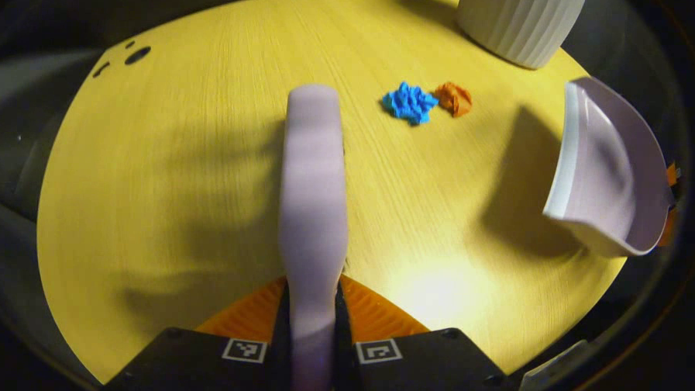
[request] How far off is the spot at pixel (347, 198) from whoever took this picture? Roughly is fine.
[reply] about 177 millimetres
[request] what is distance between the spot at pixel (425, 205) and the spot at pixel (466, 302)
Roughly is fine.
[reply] about 94 millimetres
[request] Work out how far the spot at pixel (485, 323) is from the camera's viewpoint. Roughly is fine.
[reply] about 153 millimetres
